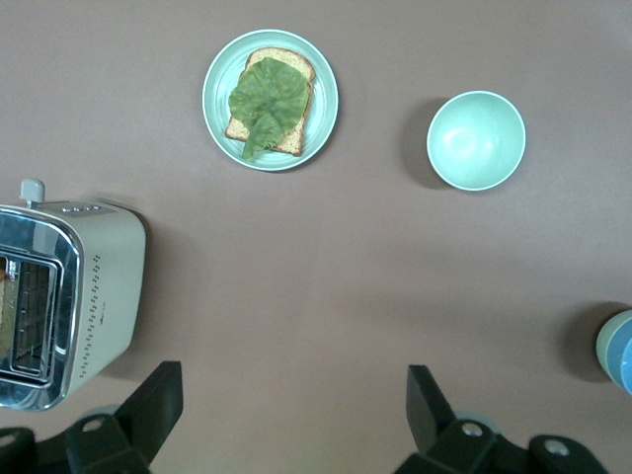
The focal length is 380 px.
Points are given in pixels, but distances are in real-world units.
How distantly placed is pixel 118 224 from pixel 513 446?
554mm

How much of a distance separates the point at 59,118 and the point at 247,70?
310 millimetres

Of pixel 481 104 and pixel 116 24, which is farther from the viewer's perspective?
pixel 116 24

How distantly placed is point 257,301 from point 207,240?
12.7 centimetres

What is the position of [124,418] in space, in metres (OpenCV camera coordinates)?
(-0.059, 0.053, 0.114)

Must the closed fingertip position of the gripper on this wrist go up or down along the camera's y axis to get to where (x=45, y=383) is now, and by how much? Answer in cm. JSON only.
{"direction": "down", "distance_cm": 11.5}

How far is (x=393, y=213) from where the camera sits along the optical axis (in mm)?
598

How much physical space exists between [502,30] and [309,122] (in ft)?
1.022

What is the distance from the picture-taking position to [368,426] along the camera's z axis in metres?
0.646

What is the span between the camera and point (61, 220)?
0.446m

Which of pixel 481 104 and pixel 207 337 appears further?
pixel 207 337

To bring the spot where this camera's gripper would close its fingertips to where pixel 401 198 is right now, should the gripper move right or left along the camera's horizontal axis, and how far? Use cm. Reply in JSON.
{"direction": "right", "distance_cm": 13.8}

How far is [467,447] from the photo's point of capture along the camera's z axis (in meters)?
0.098

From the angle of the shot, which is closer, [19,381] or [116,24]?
[19,381]

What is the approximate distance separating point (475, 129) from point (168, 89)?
468 millimetres

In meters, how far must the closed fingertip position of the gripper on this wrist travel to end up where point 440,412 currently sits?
0.068

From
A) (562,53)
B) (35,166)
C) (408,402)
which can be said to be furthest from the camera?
(35,166)

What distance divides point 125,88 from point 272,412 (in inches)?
22.61

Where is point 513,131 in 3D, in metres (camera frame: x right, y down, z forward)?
(0.273, -0.153, 0.533)

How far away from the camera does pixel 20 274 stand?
0.454 meters

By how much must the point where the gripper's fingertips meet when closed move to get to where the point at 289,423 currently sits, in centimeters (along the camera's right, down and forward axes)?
(-4.0, 24.9, 48.8)

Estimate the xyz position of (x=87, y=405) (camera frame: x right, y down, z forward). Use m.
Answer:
(-0.405, 0.287, 0.662)

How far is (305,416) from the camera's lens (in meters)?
0.649

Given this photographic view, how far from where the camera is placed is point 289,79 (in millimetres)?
547

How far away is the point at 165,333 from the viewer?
63.9 centimetres

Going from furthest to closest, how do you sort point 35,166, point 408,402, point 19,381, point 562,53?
point 35,166 → point 562,53 → point 19,381 → point 408,402

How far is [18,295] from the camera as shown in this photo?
45.8 cm
